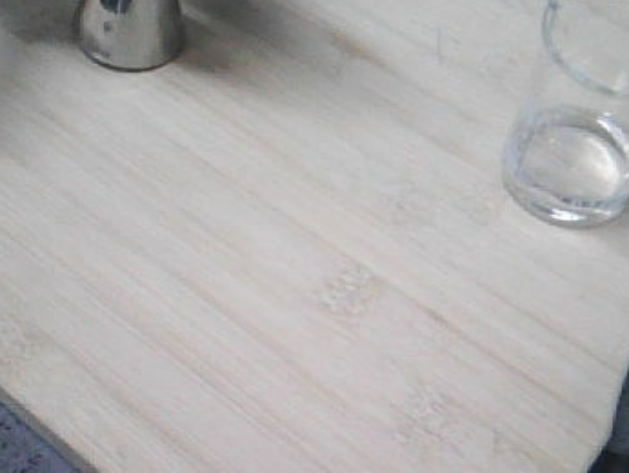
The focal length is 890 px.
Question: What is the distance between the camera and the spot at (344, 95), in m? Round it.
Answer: 0.32 m.

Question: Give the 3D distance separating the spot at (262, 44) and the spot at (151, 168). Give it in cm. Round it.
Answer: 7 cm.

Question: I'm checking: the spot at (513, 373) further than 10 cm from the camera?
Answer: Yep.

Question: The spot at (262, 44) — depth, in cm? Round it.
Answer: 34 cm.

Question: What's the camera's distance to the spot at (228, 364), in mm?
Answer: 252 mm.

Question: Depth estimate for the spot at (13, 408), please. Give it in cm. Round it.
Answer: 25 cm.

